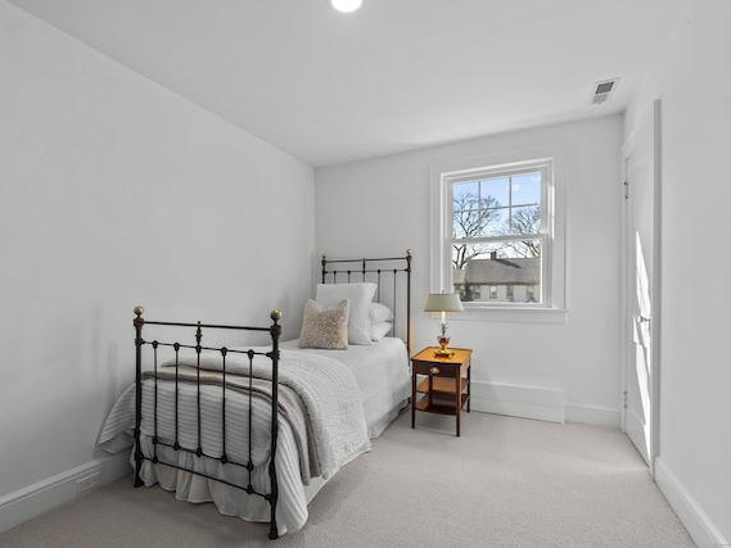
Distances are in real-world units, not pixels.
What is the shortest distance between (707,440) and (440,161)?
2957 millimetres

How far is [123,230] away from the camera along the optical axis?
2409mm

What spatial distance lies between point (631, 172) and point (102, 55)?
3725 mm

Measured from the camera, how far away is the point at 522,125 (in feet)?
11.4

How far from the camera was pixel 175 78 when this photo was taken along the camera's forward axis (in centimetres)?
259

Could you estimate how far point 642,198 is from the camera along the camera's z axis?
2.77m

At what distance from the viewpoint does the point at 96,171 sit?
7.41ft

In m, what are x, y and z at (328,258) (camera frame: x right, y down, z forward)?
(-0.44, -0.18, 4.46)

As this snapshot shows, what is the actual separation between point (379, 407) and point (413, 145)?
2.51 m

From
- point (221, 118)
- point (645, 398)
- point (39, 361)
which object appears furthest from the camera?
point (221, 118)

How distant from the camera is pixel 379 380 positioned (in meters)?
3.03

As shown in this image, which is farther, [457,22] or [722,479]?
[457,22]

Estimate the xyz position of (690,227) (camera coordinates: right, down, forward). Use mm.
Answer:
(1571, -224, 1963)

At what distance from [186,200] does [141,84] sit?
0.81m

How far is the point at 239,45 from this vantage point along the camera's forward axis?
7.42ft

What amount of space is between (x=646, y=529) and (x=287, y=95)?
3.35 m

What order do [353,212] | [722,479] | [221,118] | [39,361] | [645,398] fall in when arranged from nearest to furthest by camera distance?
[722,479] < [39,361] < [645,398] < [221,118] < [353,212]

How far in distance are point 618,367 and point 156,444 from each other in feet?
11.4

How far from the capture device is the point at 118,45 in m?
2.22

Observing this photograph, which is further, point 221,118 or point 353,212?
point 353,212

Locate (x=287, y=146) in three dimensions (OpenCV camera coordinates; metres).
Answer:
(-0.80, -1.28, 3.90)

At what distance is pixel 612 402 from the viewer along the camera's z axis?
334 cm

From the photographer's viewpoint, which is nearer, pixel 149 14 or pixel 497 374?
pixel 149 14
